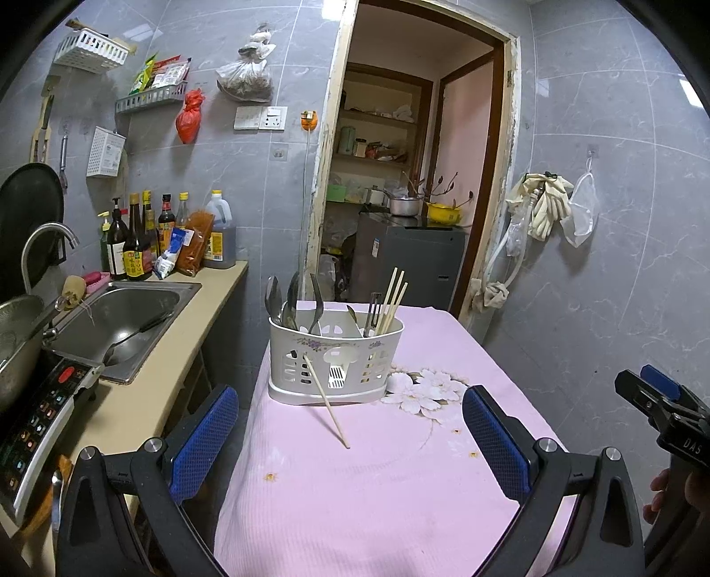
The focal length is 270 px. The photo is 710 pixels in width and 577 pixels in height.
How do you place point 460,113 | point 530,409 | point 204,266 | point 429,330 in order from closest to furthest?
point 530,409, point 429,330, point 204,266, point 460,113

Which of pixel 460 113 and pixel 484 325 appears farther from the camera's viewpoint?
pixel 460 113

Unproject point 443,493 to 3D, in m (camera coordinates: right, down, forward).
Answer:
(0.113, 0.227, 0.267)

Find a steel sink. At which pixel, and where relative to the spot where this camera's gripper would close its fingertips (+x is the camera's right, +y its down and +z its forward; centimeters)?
[120,329], offset (-69.7, 2.5, 47.8)

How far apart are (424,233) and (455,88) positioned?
4.086 feet

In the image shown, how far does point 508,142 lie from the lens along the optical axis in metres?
0.82

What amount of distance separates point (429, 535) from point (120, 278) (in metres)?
0.98

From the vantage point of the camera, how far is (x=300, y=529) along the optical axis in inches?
8.39

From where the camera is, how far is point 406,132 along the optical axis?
1.94 meters

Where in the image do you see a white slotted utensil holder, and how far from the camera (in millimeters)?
[335, 360], 355 millimeters

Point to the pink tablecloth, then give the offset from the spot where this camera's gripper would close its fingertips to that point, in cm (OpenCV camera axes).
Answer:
(377,488), offset (3.2, 17.8, 14.3)

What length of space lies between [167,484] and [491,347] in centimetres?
132.1

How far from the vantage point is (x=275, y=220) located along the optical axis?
86.7 cm

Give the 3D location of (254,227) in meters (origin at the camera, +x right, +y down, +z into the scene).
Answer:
(-0.327, -0.279, 0.865)

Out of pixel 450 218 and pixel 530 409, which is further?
pixel 450 218

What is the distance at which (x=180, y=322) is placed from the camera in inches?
19.99

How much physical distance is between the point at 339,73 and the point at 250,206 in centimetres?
56.2

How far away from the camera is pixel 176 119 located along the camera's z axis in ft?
1.96

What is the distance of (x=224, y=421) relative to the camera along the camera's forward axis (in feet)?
0.31

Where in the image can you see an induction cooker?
(40, 426)

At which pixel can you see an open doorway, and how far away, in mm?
[413, 178], 1999 mm

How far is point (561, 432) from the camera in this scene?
675 mm
